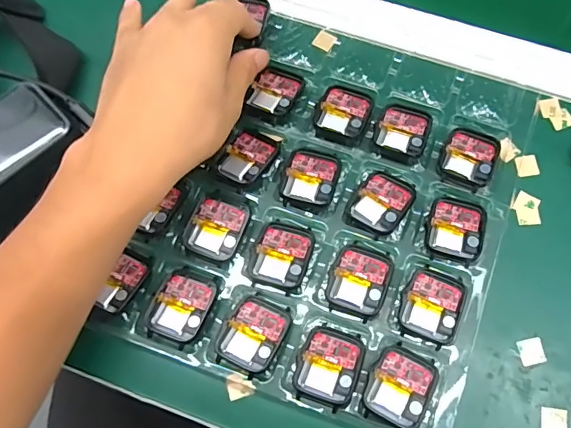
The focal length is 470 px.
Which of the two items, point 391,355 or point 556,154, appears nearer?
point 391,355

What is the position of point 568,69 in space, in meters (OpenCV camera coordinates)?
(0.225, -0.115, 0.350)

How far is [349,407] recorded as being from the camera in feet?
0.902

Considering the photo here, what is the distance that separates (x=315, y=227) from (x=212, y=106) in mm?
103

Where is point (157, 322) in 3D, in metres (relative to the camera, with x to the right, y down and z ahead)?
(-0.081, 0.070, 0.313)

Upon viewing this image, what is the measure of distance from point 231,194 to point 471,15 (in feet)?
3.520

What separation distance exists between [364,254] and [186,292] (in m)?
0.119

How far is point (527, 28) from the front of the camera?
1.097 metres

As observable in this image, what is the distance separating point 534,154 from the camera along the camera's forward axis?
1.061 feet

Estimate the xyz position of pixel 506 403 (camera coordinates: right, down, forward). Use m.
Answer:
(0.136, 0.117, 0.274)

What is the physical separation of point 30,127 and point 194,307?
164 mm

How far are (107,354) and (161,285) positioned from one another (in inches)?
2.22

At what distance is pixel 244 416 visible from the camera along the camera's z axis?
297 mm

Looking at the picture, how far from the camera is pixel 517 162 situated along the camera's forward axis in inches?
12.69

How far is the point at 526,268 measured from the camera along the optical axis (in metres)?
0.299

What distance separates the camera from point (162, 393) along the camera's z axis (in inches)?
12.21

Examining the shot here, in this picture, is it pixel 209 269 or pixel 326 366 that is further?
pixel 209 269

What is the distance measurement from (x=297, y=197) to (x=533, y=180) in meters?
0.169

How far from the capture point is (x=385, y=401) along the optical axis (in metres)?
0.274

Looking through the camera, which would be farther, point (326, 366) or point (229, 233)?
point (229, 233)

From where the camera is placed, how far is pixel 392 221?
30.7 cm
